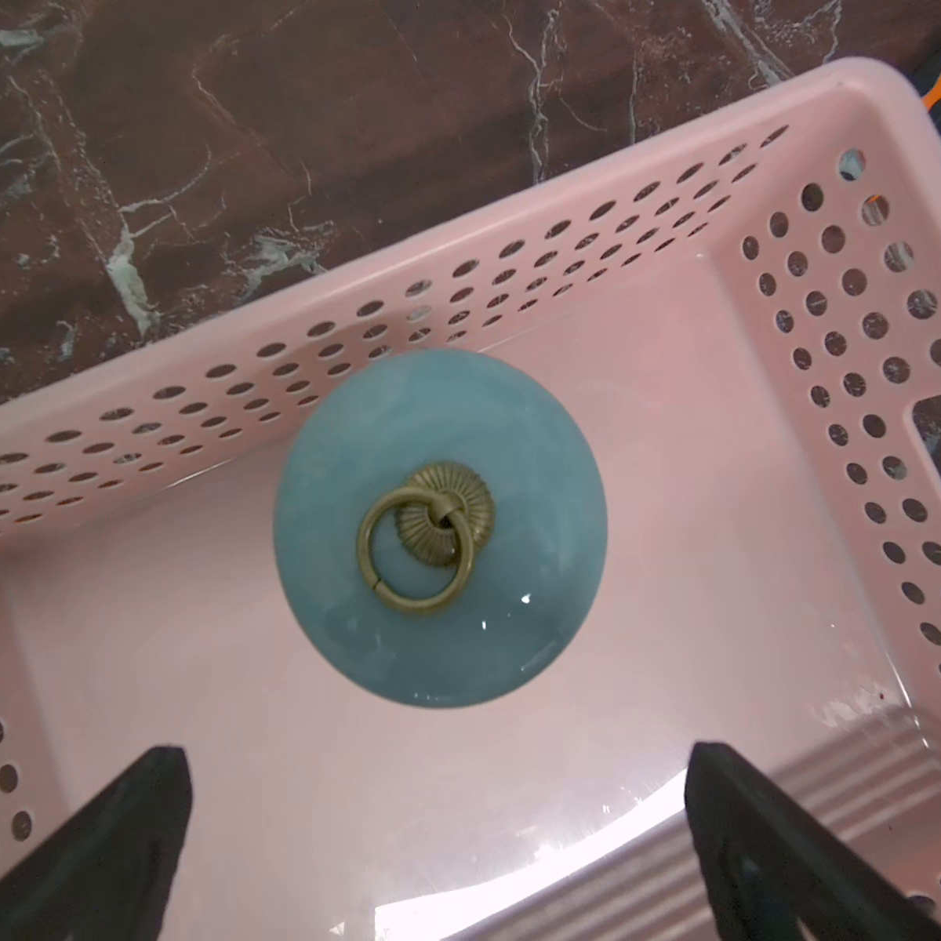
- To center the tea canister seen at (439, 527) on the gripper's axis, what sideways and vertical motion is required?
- Right 0.1 cm, up 2.6 cm
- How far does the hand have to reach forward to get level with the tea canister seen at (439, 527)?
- Approximately 3.3 cm
